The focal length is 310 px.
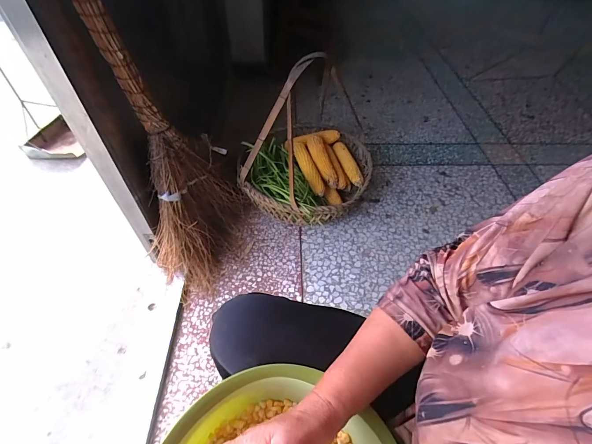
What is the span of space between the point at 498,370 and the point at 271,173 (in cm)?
89.9

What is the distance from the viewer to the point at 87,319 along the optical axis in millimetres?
920

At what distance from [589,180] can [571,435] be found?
152 millimetres

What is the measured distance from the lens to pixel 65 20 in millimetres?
516

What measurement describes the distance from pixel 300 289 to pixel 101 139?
2.048ft

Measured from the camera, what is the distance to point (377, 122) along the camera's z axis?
1.53m

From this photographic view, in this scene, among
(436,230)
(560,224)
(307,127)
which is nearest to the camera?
(560,224)

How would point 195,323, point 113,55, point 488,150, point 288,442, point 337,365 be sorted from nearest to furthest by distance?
1. point 288,442
2. point 337,365
3. point 113,55
4. point 195,323
5. point 488,150

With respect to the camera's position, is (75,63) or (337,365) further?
(75,63)

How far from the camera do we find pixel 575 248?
0.20 meters

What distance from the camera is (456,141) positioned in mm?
1485

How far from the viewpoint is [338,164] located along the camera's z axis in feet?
3.74

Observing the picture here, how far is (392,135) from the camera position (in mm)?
1465

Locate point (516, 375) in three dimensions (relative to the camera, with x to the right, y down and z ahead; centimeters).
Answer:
(14.8, 10.3, 20.5)

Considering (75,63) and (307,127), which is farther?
(307,127)

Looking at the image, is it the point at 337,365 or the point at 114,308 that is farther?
the point at 114,308

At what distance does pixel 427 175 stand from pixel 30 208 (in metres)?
1.63

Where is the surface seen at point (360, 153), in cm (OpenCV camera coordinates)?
(24.2, -25.7, 114.7)

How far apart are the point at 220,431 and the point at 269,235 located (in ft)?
2.29

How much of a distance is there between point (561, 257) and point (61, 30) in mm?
750

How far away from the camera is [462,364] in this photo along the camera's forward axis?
24.4 centimetres

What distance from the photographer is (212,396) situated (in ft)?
1.10

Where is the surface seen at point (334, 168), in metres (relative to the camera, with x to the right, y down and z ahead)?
(0.140, -0.190, 1.094)
